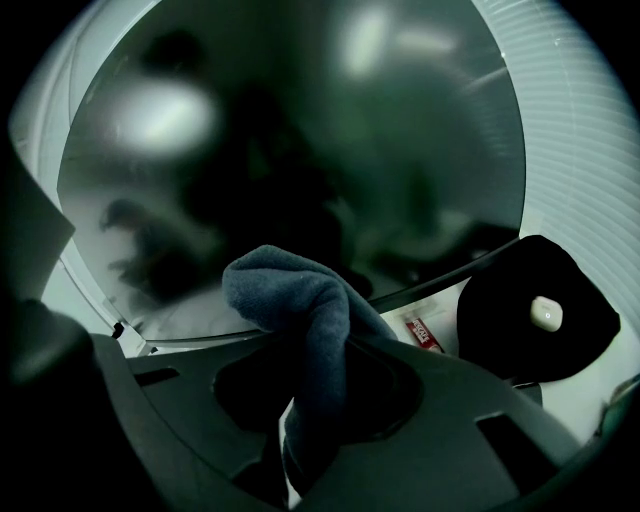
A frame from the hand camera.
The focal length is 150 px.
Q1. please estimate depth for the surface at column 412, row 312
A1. Somewhere near 20.3 centimetres.

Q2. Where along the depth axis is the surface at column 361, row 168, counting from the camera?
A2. 8.0 centimetres from the camera.

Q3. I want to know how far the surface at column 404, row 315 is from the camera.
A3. About 20.6 centimetres from the camera.

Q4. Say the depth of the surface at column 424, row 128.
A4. I'd say 6.7 centimetres.

